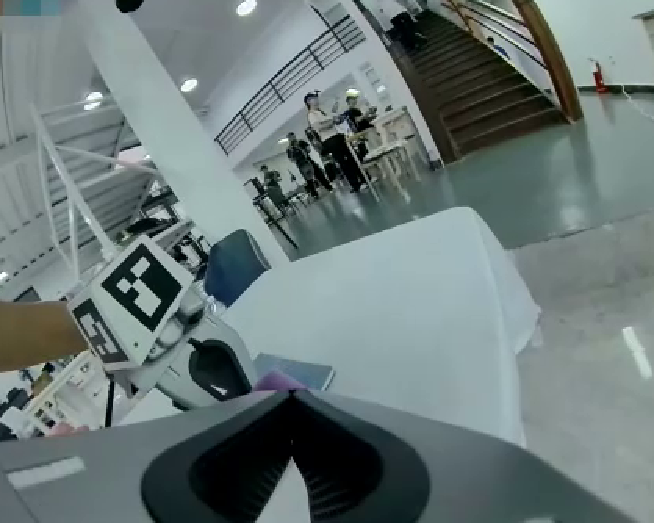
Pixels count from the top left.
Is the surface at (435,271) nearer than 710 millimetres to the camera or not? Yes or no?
Yes
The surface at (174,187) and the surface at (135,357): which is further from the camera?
The surface at (174,187)
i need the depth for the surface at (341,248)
579 millimetres
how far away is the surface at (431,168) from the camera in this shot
2447 millimetres
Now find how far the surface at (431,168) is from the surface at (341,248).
2380 millimetres
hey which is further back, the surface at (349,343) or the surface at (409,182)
The surface at (409,182)
